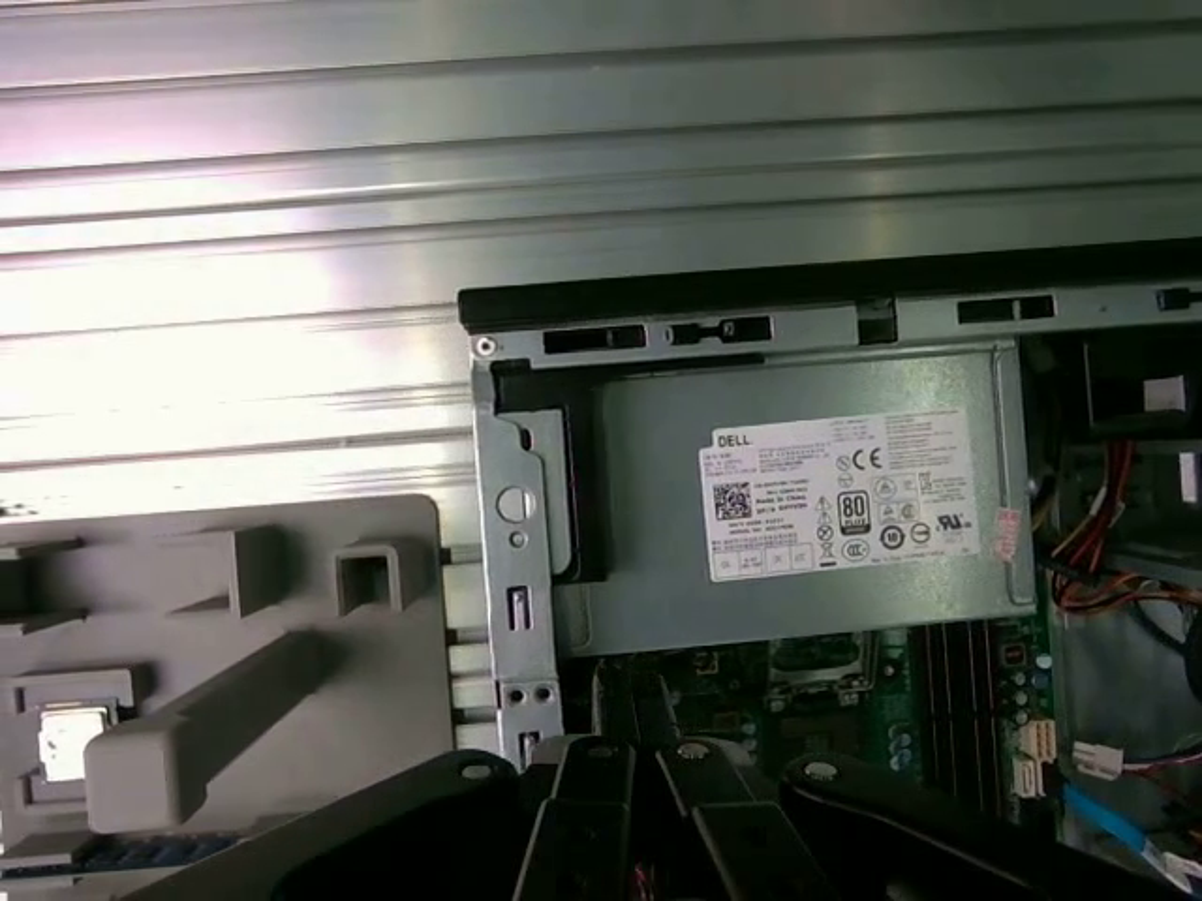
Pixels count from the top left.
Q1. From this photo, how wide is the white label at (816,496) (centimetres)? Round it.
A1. 4 cm.

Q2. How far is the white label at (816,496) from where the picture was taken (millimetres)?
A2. 209 mm.

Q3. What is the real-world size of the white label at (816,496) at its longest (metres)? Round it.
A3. 0.08 m.

